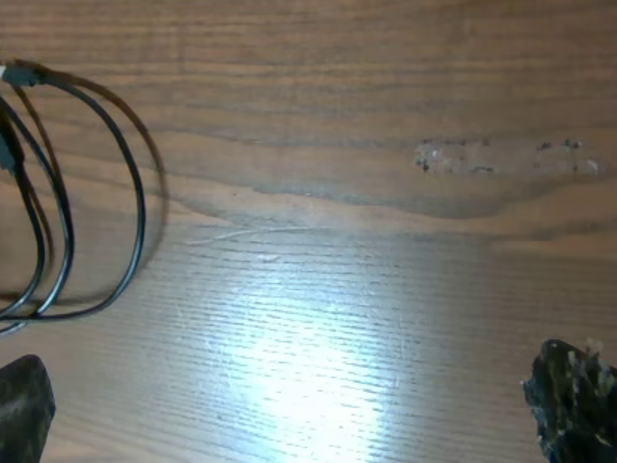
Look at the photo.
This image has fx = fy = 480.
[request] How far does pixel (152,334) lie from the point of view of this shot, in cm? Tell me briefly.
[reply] Pixel (152,334) lies at roughly 30.7 cm from the camera.
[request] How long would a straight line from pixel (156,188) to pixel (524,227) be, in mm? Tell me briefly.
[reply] The vector from pixel (156,188) to pixel (524,227) has a length of 200 mm.
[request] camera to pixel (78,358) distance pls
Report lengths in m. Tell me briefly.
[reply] Relative to the camera, pixel (78,358) sits at a depth of 0.326 m.
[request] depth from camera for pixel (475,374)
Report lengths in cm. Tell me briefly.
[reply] Pixel (475,374) lies at roughly 26.8 cm from the camera.
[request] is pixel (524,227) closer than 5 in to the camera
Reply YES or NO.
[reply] NO.
